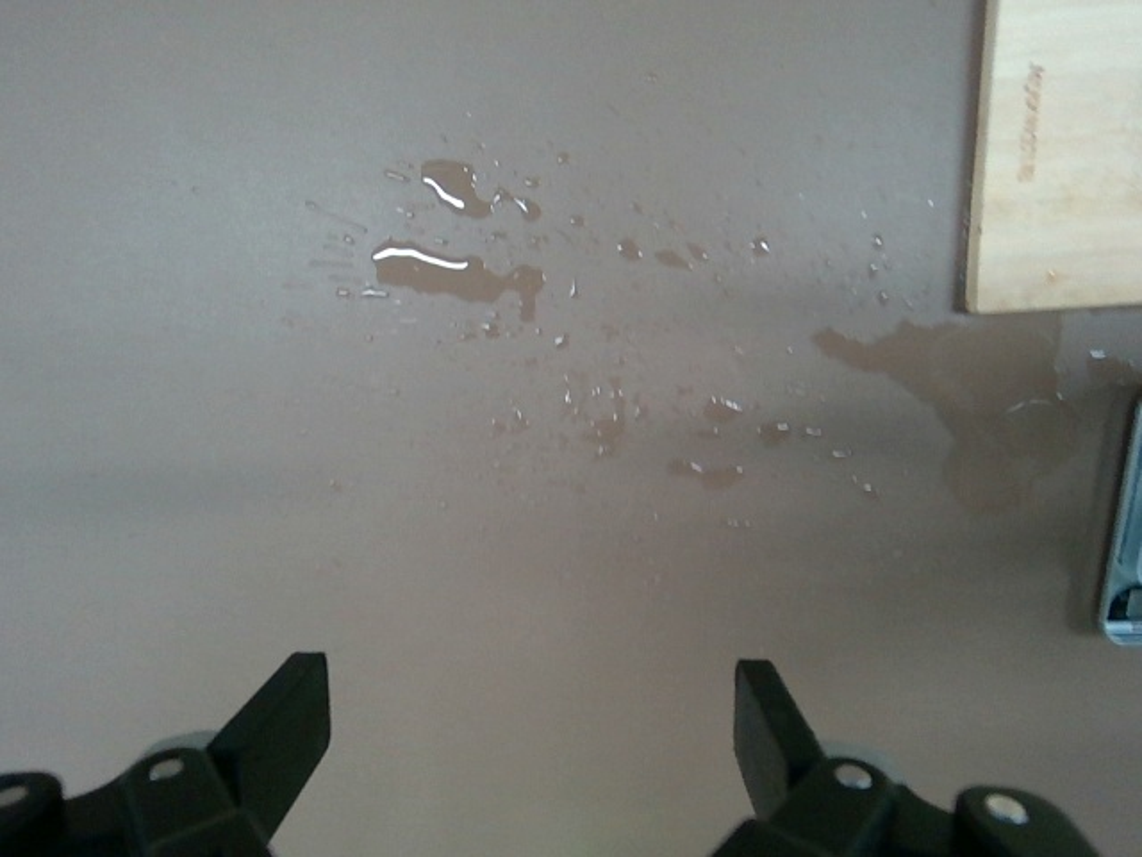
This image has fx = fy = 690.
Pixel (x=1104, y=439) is 0 cm above the work surface.
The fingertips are 34 cm off the work surface.
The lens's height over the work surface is 49 cm.
